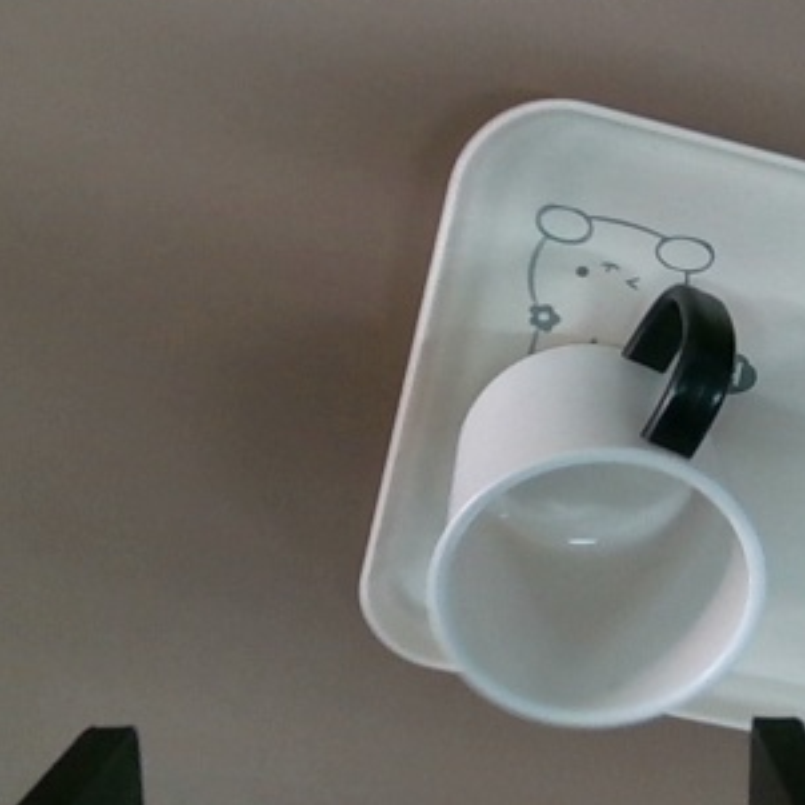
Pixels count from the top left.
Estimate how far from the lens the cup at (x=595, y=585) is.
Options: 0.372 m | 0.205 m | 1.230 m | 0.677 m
0.372 m
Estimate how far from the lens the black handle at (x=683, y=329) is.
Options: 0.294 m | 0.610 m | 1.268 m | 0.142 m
0.294 m
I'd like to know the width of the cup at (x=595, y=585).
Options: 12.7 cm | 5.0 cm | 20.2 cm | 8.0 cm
8.0 cm
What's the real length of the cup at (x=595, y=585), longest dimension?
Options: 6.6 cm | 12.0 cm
12.0 cm
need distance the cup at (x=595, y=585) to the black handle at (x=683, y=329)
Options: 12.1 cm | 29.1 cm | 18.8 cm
12.1 cm
